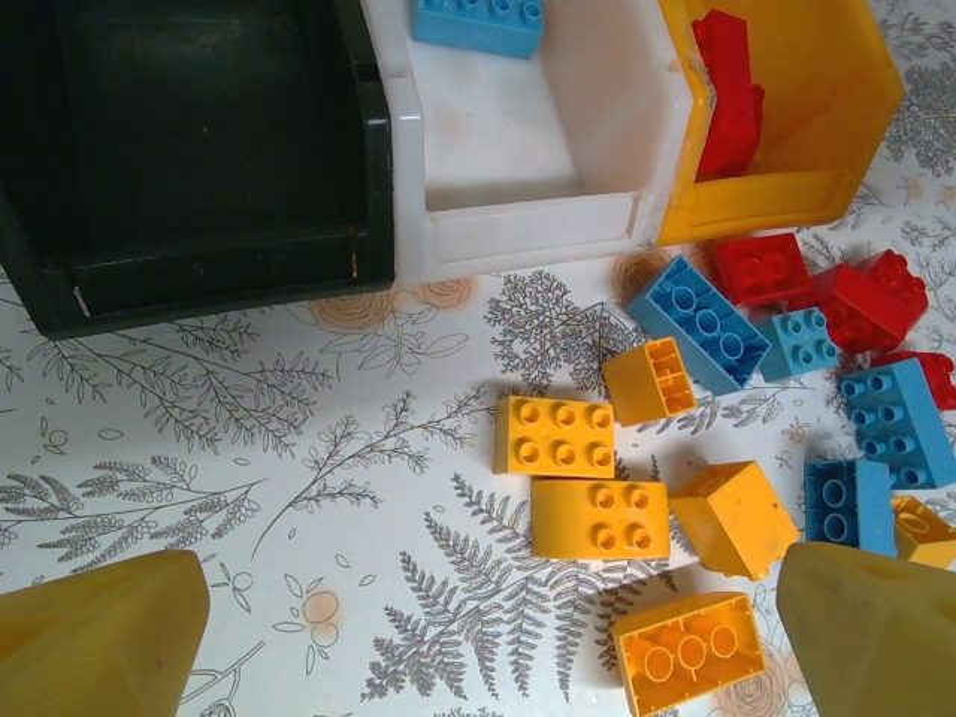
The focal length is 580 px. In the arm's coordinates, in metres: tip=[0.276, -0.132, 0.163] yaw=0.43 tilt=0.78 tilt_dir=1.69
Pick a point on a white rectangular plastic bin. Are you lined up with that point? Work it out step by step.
White rectangular plastic bin: at (532, 163)
Going straight down, the gripper lands at: (383, 547)
Gap right in the image ≈ 0.066 m
Gap up in the image ≈ 0.182 m
Image right, in the arm's axes = (cos(yaw), sin(yaw)) = (cos(0.43), sin(0.43)) = (0.909, 0.417)
Image up, in the arm's axes = (-sin(yaw), cos(yaw)) = (-0.417, 0.909)
Move = gap right × image right + gap up × image up = 0.066 × (0.909, 0.417) + 0.182 × (-0.417, 0.909) = (-0.016, 0.193) m
Goal = tip + move = (0.276, -0.132) + (-0.016, 0.193) = (0.260, 0.061) m
Length of the move = √((-0.016)² + 0.193²) = 0.194 m
Lined up (within 0.02 m)? 0.194 ≥ 0.02, so no
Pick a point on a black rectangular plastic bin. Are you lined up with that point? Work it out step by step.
Black rectangular plastic bin: at (197, 145)
Going straight down, the gripper lands at: (383, 547)
Gap right in the image ≈ -0.086 m
Gap up in the image ≈ 0.164 m
Image right, in the arm's axes = (cos(yaw), sin(yaw)) = (cos(0.43), sin(0.43)) = (0.909, 0.417)
Image up, in the arm's axes = (-sin(yaw), cos(yaw)) = (-0.417, 0.909)
Move = gap right × image right + gap up × image up = -0.086 × (0.909, 0.417) + 0.164 × (-0.417, 0.909) = (-0.147, 0.113) m
Goal = tip + move = (0.276, -0.132) + (-0.147, 0.113) = (0.129, -0.019) m
Length of the move = √((-0.147)² + 0.113²) = 0.185 m
Lined up (within 0.02 m)? 0.185 ≥ 0.02, so no
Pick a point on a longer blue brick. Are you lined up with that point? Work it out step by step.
Longer blue brick: at (901, 432)
Going straight down, the gripper lands at: (383, 547)
Gap right in the image ≈ 0.252 m
Gap up in the image ≈ 0.051 m
Image right, in the arm's axes = (cos(yaw), sin(yaw)) = (cos(0.43), sin(0.43)) = (0.909, 0.417)
Image up, in the arm's axes = (-sin(yaw), cos(yaw)) = (-0.417, 0.909)
Move = gap right × image right + gap up × image up = 0.252 × (0.909, 0.417) + 0.051 × (-0.417, 0.909) = (0.208, 0.151) m
Goal = tip + move = (0.276, -0.132) + (0.208, 0.151) = (0.484, 0.019) m
Length of the move = √(0.208² + 0.151²) = 0.257 m
Lined up (within 0.02 m)? 0.257 ≥ 0.02, so no
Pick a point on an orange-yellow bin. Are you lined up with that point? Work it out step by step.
Orange-yellow bin: at (822, 60)
Going straight down, the gripper lands at: (383, 547)
Gap right in the image ≈ 0.201 m
Gap up in the image ≈ 0.230 m
Image right, in the arm's axes = (cos(yaw), sin(yaw)) = (cos(0.43), sin(0.43)) = (0.909, 0.417)
Image up, in the arm's axes = (-sin(yaw), cos(yaw)) = (-0.417, 0.909)
Move = gap right × image right + gap up × image up = 0.201 × (0.909, 0.417) + 0.230 × (-0.417, 0.909) = (0.087, 0.293) m
Goal = tip + move = (0.276, -0.132) + (0.087, 0.293) = (0.363, 0.161) m
Length of the move = √(0.087² + 0.293²) = 0.306 m
Lined up (within 0.02 m)? 0.306 ≥ 0.02, so no
